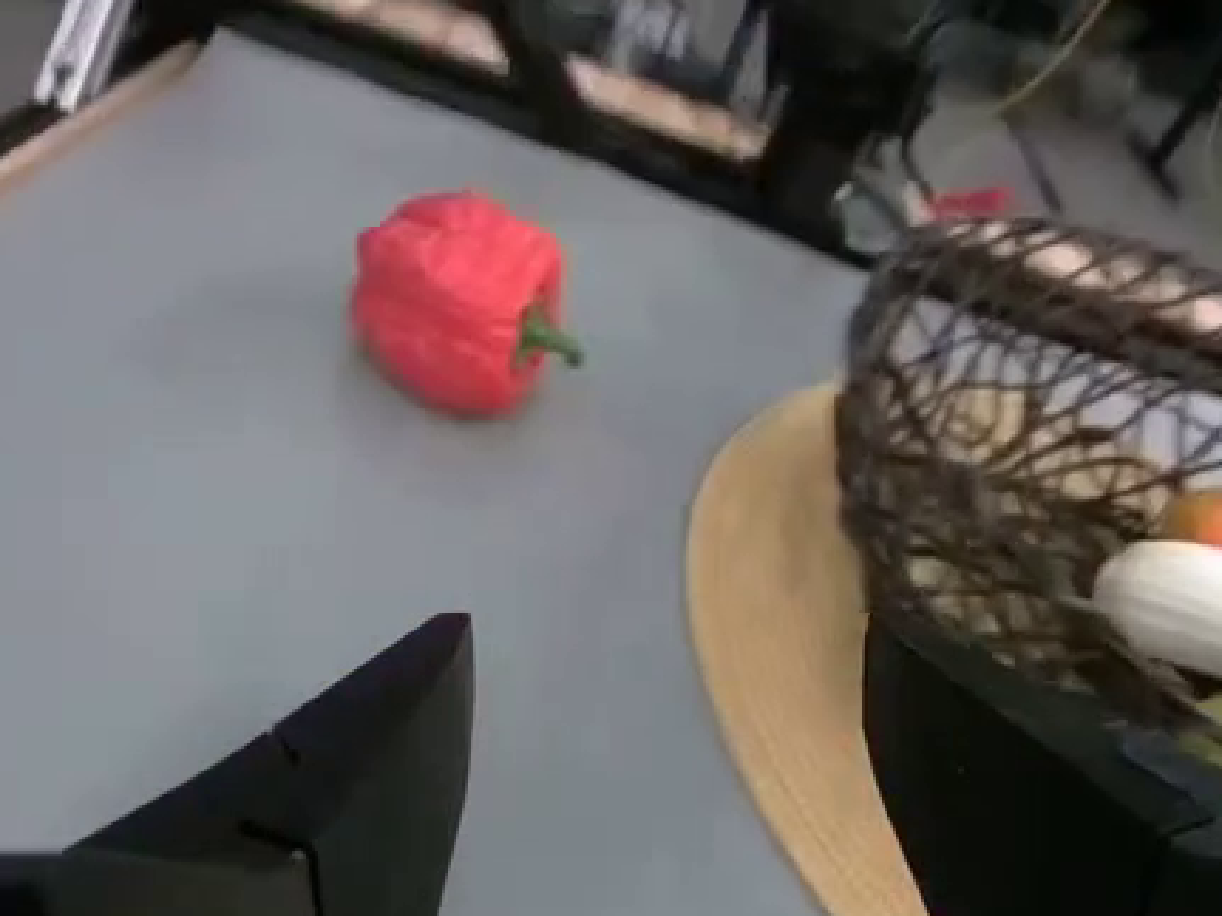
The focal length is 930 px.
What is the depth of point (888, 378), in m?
0.28
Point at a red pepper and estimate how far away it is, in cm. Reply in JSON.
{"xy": [457, 267], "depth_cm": 32.8}
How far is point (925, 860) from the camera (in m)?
0.09
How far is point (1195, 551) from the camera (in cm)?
33.4
